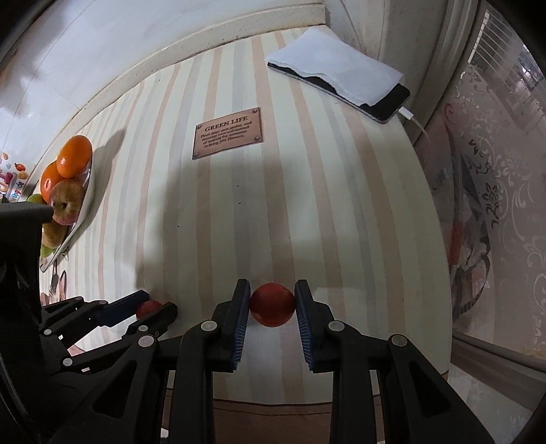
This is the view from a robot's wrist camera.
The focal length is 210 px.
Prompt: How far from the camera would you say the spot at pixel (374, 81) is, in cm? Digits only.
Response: 15.6

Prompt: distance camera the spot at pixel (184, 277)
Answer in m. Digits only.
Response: 0.170

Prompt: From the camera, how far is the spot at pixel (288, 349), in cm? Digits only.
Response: 14.1

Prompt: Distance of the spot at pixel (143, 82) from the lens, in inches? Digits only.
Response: 10.7

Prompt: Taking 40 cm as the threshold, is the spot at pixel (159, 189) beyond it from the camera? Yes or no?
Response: No

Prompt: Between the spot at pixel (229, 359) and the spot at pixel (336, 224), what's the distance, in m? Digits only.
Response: 0.120

